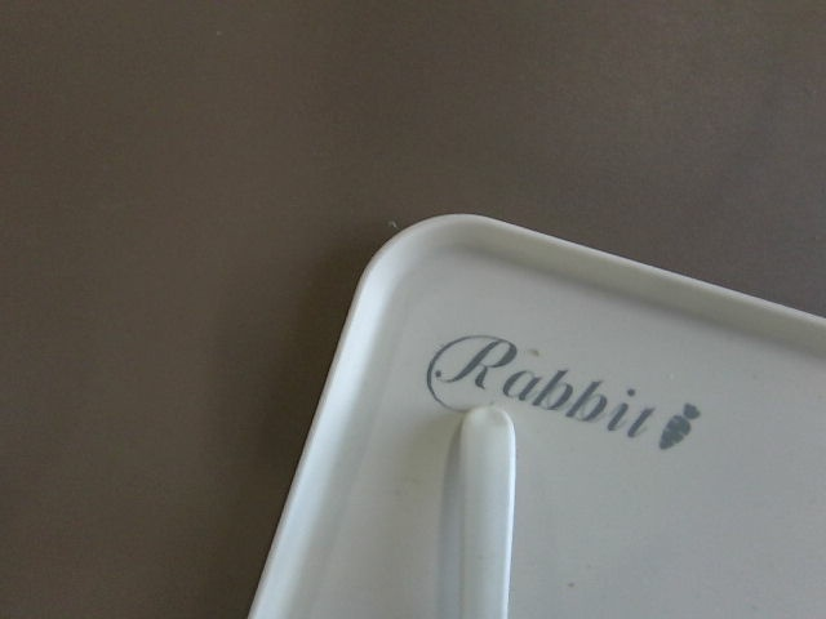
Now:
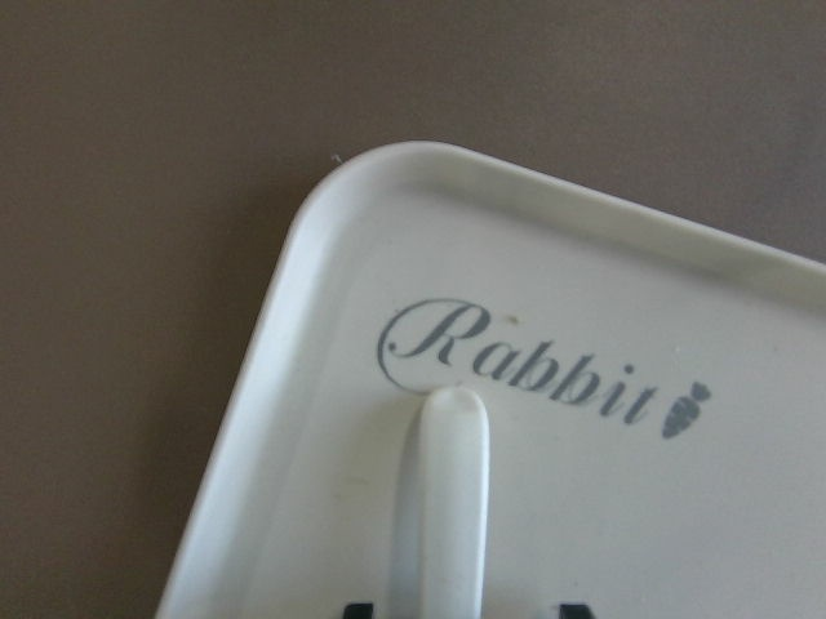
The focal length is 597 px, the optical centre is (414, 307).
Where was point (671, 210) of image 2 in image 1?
[666, 262]
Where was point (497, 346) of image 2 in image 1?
[522, 373]
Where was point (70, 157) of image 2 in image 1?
[188, 228]
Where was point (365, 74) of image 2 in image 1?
[415, 157]
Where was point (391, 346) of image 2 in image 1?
[437, 373]
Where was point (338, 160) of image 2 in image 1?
[395, 226]
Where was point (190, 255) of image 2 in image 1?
[280, 303]
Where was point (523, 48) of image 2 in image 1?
[542, 132]
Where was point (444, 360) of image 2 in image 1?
[480, 384]
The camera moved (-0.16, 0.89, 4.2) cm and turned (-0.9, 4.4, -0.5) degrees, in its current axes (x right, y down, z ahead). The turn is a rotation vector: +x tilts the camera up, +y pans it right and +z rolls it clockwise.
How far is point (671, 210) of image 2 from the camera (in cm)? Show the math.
Same point in image 1: (666, 262)
Lens distortion: small
Corrected for the turn = (666, 262) rotated by (0.9, -4.4, 0.5) degrees = (614, 256)
Disparity in x = 614 − 671 = -57 px
Pixels from centre = 614 − 414 = 200 px
Depth = (focal length × move right − pixels from centre × move ahead) / disparity = (597 × (-0.16) − 200 × 4.2) / (-57) = (-95.52 − 840) / (-57) = -935.52 / (-57) = 16.4 cm
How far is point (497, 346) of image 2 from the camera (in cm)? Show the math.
Same point in image 1: (522, 373)
Lens distortion: small
Corrected for the turn = (522, 373) rotated by (0.9, -4.4, 0.5) degrees = (475, 364)
Disparity in x = 475 − 497 = -22 px
Pixels from centre = 475 − 414 = 61 px
Depth = (focal length × move right − pixels from centre × move ahead) / disparity = (597 × (-0.16) − 61 × 4.2) / (-22) = (-95.52 − 256.2) / (-22) = -351.72 / (-22) = 16.0 cm
